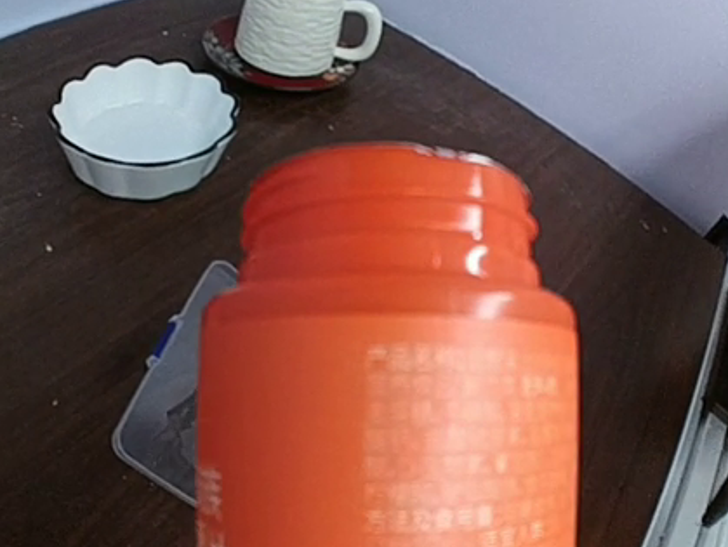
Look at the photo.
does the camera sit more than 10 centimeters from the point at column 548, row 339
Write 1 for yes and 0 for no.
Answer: 0
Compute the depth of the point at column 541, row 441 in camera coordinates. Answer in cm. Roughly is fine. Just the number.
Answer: 6
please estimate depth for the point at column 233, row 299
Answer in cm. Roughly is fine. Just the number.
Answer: 7
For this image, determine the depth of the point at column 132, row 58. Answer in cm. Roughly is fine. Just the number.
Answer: 51
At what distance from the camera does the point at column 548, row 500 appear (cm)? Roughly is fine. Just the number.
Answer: 6
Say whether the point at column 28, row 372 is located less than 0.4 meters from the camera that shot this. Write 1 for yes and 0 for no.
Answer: 1
